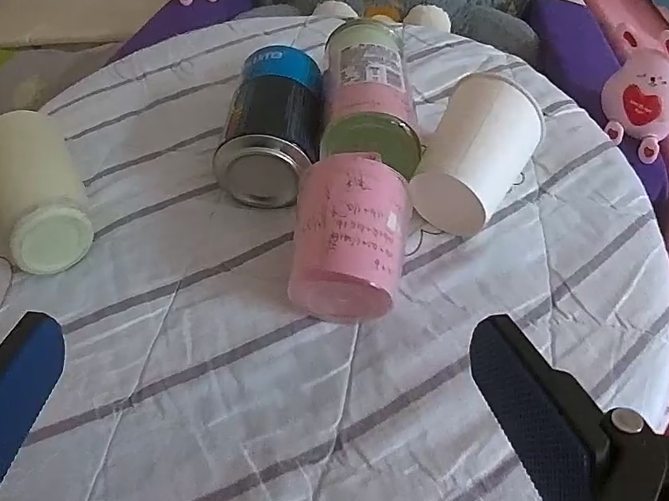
Prompt: If every pixel's x is replaced by image width minus x, does the white paper cup seen at (486, 140) then sit to the left or right of the dark can seen at (266, 147)?
Response: left

Prompt: If this photo were flipped left to right, would the dark can seen at (266, 147) appear to the right or left of the white paper cup seen at (486, 140)?
Response: right

